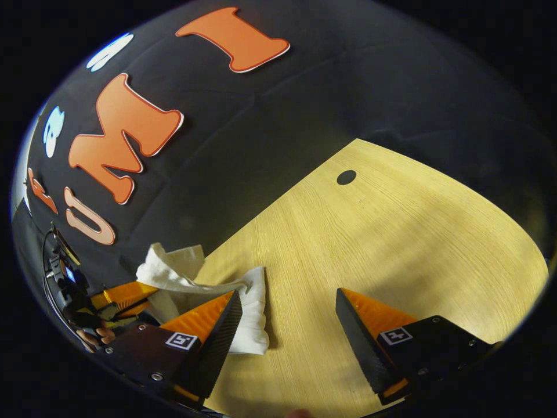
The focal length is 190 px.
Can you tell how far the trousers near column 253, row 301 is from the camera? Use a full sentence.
As far as I can tell, the trousers near column 253, row 301 are 32.5 centimeters from the camera.
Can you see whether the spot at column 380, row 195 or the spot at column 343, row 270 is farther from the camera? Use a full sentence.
Between the spot at column 380, row 195 and the spot at column 343, row 270, the one lying at greater depth is the spot at column 380, row 195.
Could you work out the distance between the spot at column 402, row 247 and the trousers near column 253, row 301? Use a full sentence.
The vector from the spot at column 402, row 247 to the trousers near column 253, row 301 has a length of 29.6 centimeters.
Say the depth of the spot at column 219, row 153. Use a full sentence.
The spot at column 219, row 153 sits 42.4 centimeters from the camera.
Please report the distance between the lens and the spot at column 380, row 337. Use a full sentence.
The distance from the camera to the spot at column 380, row 337 comes out to 6.1 centimeters.
